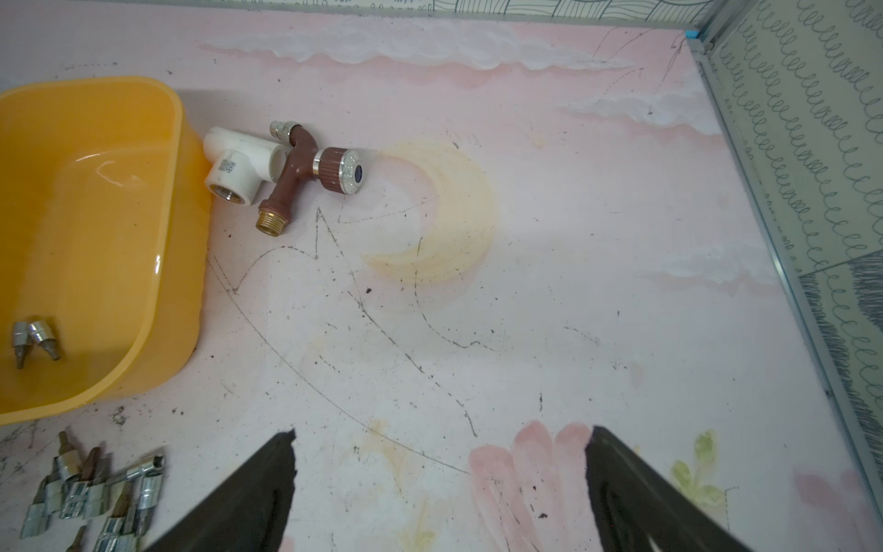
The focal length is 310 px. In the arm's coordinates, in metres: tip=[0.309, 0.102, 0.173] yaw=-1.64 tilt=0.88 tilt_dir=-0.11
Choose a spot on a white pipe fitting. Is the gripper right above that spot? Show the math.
White pipe fitting: pixel (246, 158)
Spot straight below the gripper: (428, 427)
Error right in the picture ≈ -0.166 m
Error up in the picture ≈ 0.201 m
Picture right, in the arm's axes = (cos(yaw), sin(yaw)) = (cos(-1.64), sin(-1.64)) = (-0.069, -0.998)
Picture up, in the arm's axes = (-sin(yaw), cos(yaw)) = (0.998, -0.069)
Move = error right * picture right + error up * picture up = -0.166 * (-0.069, -0.998) + 0.201 * (0.998, -0.069) = (0.212, 0.152) m
Target = tip + move = (0.309, 0.102) + (0.212, 0.152) = (0.521, 0.254) m
Distance to move = sqrt(0.212^2 + 0.152^2) = 0.261 m
Lined up (within 0.02 m)? 0.261 >= 0.02, so no
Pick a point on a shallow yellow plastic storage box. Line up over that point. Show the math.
Shallow yellow plastic storage box: pixel (106, 202)
Spot straight below the gripper: (428, 427)
Error right in the picture ≈ -0.303 m
Error up in the picture ≈ 0.173 m
Picture right, in the arm's axes = (cos(yaw), sin(yaw)) = (cos(-1.64), sin(-1.64)) = (-0.069, -0.998)
Picture up, in the arm's axes = (-sin(yaw), cos(yaw)) = (0.998, -0.069)
Move = error right * picture right + error up * picture up = -0.303 * (-0.069, -0.998) + 0.173 * (0.998, -0.069) = (0.194, 0.290) m
Target = tip + move = (0.309, 0.102) + (0.194, 0.290) = (0.503, 0.392) m
Distance to move = sqrt(0.194^2 + 0.290^2) = 0.349 m
Lined up before moving (within 0.02 m)? 0.349 >= 0.02, so no
